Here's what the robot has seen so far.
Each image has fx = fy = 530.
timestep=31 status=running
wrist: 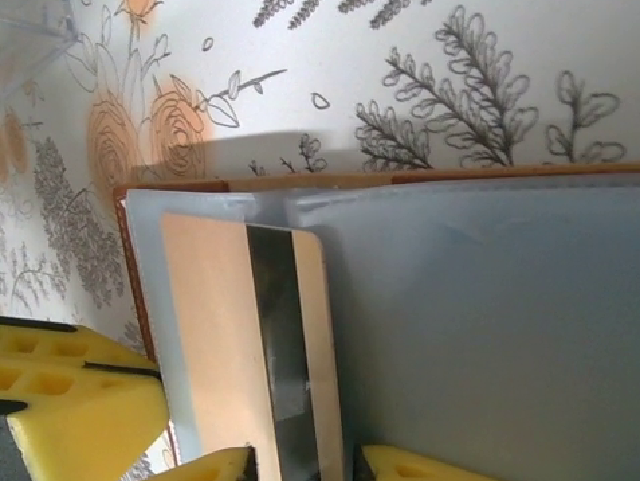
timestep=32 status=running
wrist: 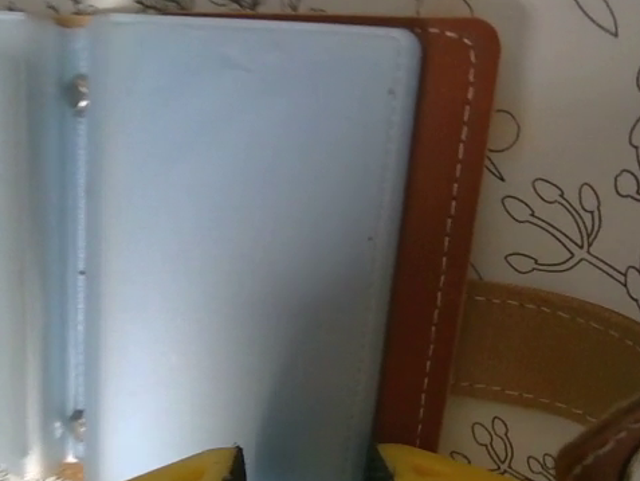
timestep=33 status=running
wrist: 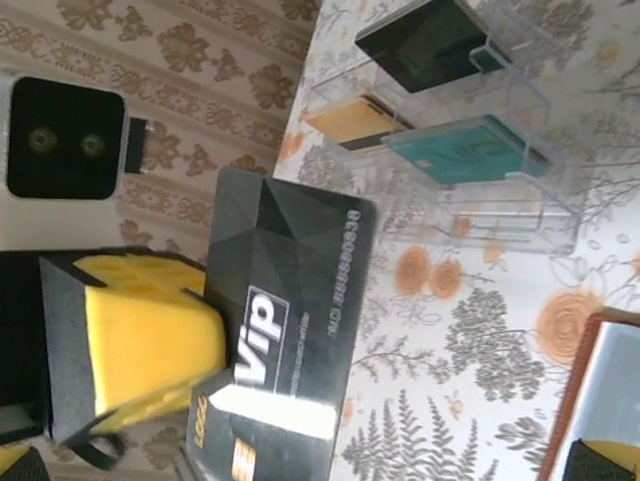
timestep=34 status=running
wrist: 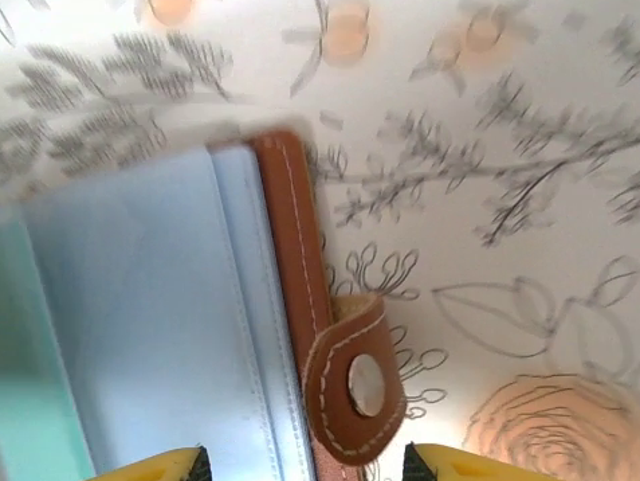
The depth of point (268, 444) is 12.6 centimetres.
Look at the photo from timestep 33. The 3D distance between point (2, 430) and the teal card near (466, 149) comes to 26.4 centimetres.
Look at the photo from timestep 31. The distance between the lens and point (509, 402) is 6.8 centimetres.
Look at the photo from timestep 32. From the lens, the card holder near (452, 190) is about 8.7 centimetres away.
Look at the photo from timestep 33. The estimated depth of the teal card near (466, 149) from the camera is 30.9 centimetres.
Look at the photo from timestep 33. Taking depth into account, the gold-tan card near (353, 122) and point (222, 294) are 27.6 centimetres apart.
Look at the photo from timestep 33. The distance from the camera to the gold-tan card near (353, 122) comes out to 39.0 centimetres.
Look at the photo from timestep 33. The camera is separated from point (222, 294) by 13.9 centimetres.
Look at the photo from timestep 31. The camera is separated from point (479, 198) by 6.6 centimetres.
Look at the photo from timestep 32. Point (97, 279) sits 10.2 centimetres from the camera.
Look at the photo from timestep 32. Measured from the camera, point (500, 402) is 9.4 centimetres away.
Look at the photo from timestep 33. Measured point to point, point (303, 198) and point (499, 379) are 24.7 centimetres apart.
